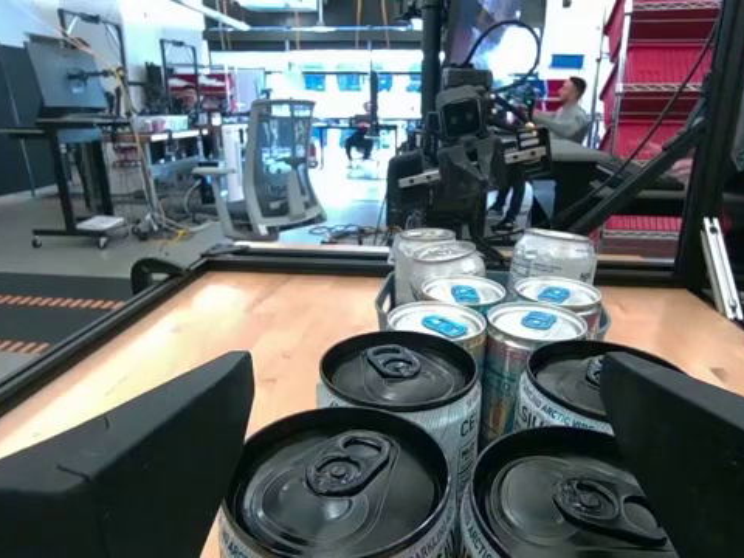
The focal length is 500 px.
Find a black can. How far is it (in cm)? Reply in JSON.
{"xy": [552, 502], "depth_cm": 12.6}
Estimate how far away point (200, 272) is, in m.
0.853
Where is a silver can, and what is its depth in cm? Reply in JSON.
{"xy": [555, 292], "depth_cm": 31.1}
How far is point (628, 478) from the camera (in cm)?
13.4
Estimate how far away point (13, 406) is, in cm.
46.6
